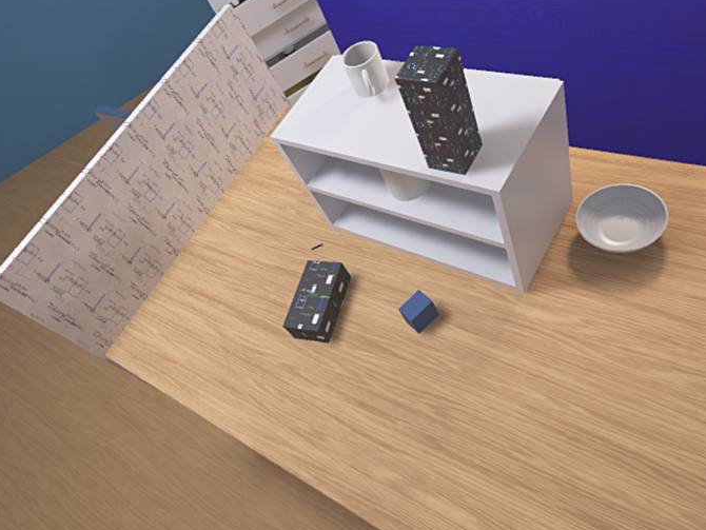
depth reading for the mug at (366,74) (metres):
1.06
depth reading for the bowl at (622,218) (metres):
1.15
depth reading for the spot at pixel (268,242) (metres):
1.48
